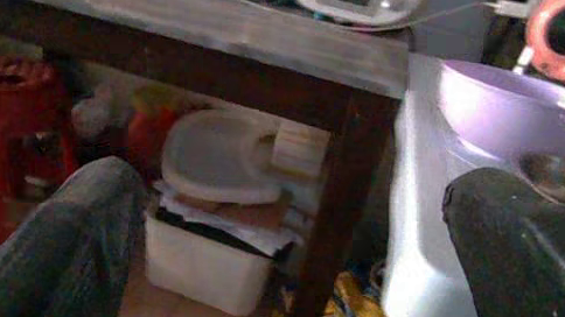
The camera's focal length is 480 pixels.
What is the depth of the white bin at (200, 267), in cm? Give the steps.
Actual span ≈ 28.9 cm
Edges: (147, 248), (263, 291)
Span in pixels = sqrt((263 - 147)^2 + (291 - 248)^2) = 124 px
Distance = focal length * actual span / span in pixels = 480 * 28.9 / 124 = 111.9 cm
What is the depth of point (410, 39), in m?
0.99
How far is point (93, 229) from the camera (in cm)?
7.2
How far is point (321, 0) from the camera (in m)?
0.96
